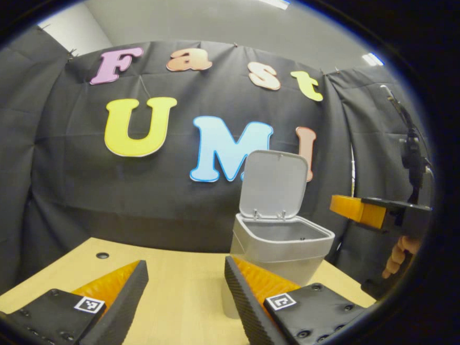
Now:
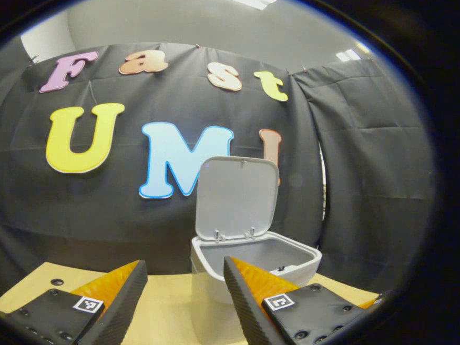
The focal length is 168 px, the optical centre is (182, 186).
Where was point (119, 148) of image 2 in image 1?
[172, 136]
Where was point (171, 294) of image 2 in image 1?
[207, 267]
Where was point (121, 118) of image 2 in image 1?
[173, 110]
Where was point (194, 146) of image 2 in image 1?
[239, 139]
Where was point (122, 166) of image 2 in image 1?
[174, 153]
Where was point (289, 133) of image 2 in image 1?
[324, 132]
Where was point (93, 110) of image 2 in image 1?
[148, 102]
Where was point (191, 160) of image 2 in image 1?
[236, 150]
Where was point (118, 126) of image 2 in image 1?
[171, 118]
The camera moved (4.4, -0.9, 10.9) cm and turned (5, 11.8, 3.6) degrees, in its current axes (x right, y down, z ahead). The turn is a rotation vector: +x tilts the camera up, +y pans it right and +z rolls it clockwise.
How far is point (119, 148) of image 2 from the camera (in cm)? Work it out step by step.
In image 1: (172, 136)
Lens distortion: too large to triangulate
Depth: about 60.0 cm
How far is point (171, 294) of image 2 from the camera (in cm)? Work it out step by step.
In image 1: (207, 267)
Lens distortion: too large to triangulate
Depth: about 47.9 cm
